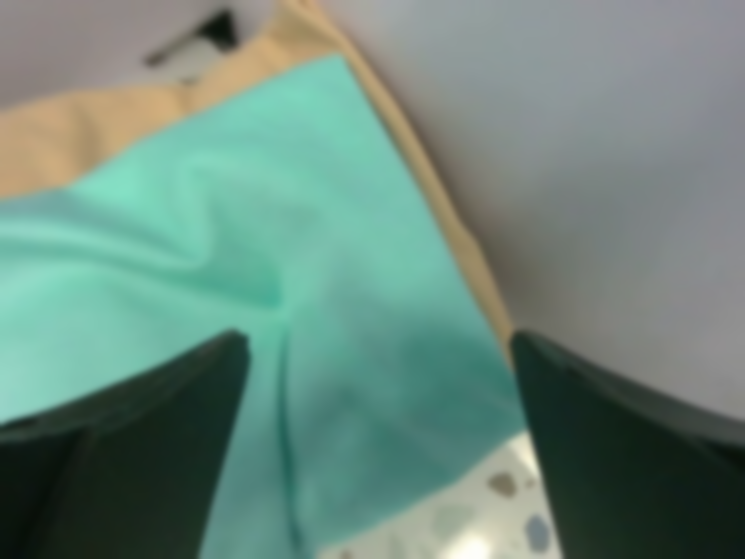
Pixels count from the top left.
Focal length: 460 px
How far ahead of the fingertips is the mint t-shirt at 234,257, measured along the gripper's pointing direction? ~54 mm
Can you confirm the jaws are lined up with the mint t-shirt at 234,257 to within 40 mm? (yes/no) no
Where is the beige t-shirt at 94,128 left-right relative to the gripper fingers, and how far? left 141 mm
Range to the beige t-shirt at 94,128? ~224 mm
